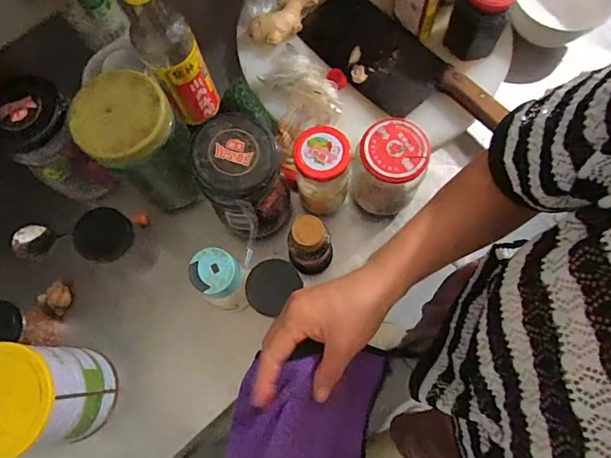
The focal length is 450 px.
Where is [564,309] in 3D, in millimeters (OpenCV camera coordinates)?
(151, 47, 260)

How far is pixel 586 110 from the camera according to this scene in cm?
25.7

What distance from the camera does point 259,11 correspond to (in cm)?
61.4

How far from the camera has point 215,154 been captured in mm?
422

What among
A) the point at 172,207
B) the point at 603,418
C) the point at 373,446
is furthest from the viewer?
the point at 373,446

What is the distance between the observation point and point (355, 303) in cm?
34.6

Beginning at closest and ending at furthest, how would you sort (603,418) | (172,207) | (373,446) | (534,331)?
(603,418), (534,331), (172,207), (373,446)

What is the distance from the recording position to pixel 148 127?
1.391 feet

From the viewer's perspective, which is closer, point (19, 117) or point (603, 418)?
point (603, 418)

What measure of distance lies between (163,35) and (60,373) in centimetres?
33.8

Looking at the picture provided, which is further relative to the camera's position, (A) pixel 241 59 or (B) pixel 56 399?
(A) pixel 241 59

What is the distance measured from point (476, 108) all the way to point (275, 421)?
43.5 cm

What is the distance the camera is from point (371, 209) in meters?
0.564

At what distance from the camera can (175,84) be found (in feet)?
1.618

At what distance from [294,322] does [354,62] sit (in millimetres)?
390

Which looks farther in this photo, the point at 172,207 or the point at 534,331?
the point at 172,207

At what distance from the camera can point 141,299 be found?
0.594m

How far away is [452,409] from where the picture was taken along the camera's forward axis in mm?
437

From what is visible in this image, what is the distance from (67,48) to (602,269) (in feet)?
2.213

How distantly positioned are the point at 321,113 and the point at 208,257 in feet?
0.773

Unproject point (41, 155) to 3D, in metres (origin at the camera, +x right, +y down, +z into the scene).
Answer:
(-0.275, -0.076, 0.478)

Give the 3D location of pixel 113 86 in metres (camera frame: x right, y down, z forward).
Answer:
(-0.182, -0.135, 0.432)

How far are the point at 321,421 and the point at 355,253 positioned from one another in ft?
0.756
